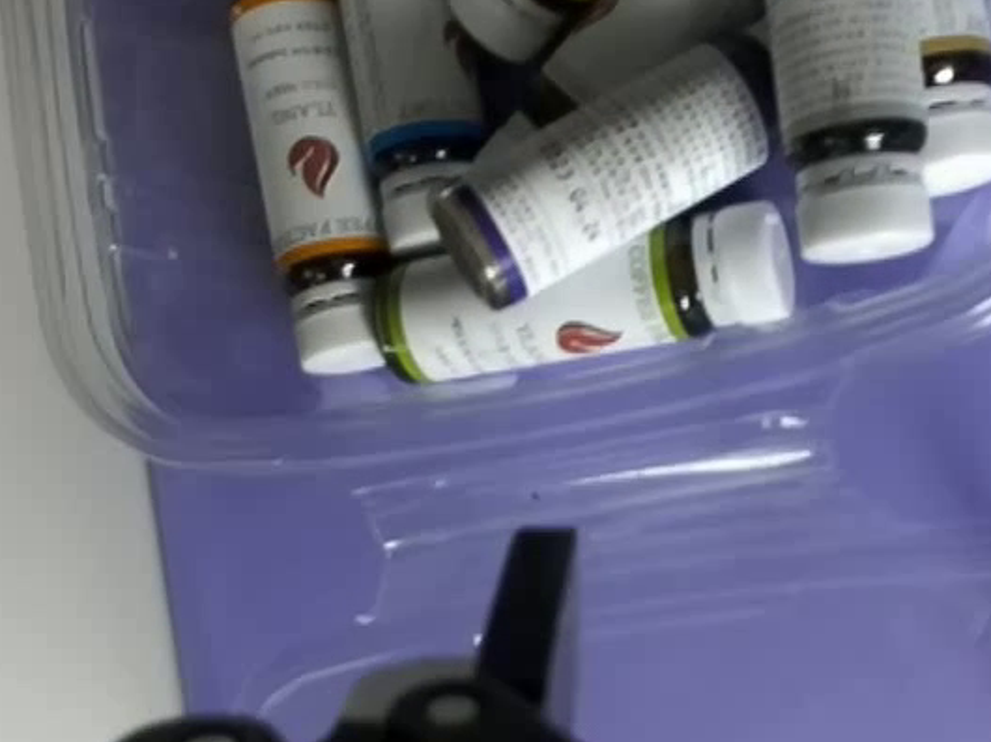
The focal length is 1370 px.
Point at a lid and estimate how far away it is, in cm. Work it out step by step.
Pixel: (735, 234)
Edge pixels: (734, 207), (754, 325)
Apparent size = √((754 - 734)² + (325 - 207)²) = 120 px
Actual size ≈ 2.2 cm
Depth = focal length · actual size / apparent size = 1370 · 2.2 / 120 = 25.1 cm
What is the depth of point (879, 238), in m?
0.223
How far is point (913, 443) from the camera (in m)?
0.258
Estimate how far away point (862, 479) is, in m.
0.260
